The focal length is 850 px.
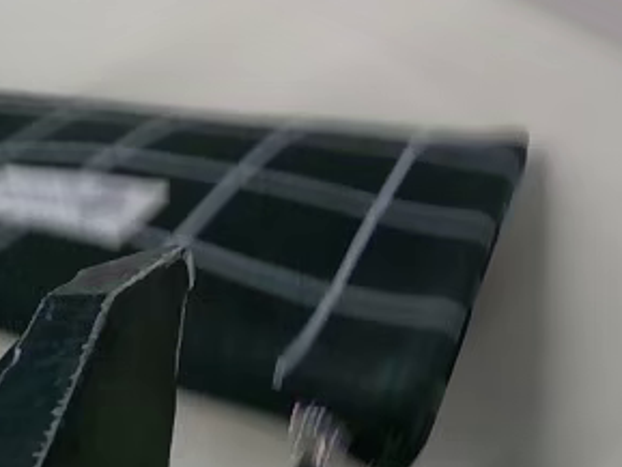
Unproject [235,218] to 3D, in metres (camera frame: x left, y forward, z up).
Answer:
(0.019, 0.221, 0.004)

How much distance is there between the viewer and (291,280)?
0.196 metres

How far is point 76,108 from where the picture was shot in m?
0.289

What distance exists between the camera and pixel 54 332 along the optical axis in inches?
2.91

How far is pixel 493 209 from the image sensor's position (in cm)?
21.1

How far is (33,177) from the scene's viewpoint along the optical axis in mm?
256

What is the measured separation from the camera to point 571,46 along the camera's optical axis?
0.285 metres

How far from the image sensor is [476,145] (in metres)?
0.239

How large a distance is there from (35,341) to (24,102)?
24.1 centimetres

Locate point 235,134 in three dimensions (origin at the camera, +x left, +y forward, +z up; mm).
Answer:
(22, 256, 30)

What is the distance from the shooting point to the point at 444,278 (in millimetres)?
190

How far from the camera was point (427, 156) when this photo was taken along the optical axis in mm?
234

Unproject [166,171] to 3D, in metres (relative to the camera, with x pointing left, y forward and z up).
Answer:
(0.040, 0.245, 0.018)
